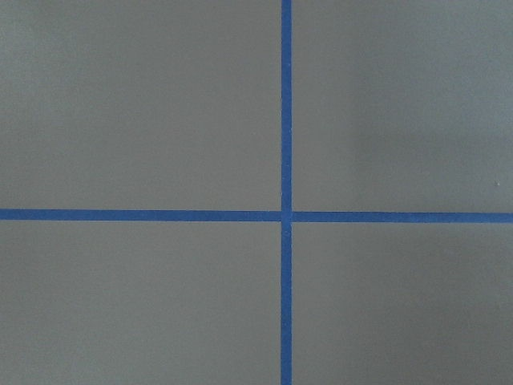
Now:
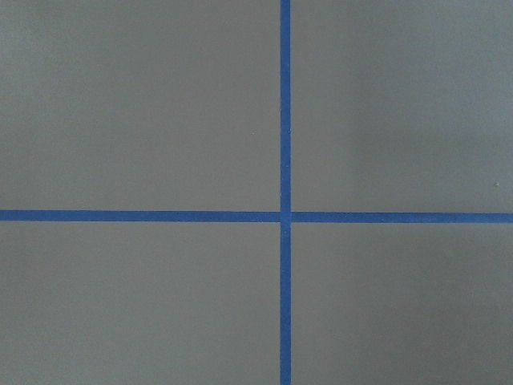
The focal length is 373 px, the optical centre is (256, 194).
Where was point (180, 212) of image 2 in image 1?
[181, 212]
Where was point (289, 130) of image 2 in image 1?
[290, 129]
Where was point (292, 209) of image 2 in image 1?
[293, 209]
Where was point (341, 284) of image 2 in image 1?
[342, 283]
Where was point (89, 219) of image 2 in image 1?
[90, 218]
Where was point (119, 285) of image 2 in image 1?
[119, 284]
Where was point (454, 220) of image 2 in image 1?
[455, 219]
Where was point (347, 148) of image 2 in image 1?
[348, 148]
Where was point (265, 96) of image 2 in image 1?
[266, 96]
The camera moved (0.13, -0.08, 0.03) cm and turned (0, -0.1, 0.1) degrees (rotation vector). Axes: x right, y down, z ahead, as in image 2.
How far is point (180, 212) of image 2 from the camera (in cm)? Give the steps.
Same point in image 1: (181, 212)
Lens distortion: small
Corrected for the turn = (181, 212) rotated by (0, 0.1, -0.1) degrees = (182, 212)
Disparity in x = 182 − 180 = 2 px, too small to triangulate
Depth by eye ≈ 34.7 cm
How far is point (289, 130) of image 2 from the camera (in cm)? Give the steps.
Same point in image 1: (290, 129)
Lens distortion: small
Corrected for the turn = (290, 129) rotated by (0, 0.1, -0.1) degrees = (291, 129)
Disparity in x = 291 − 289 = 2 px, too small to triangulate
Depth by eye ≈ 35.5 cm
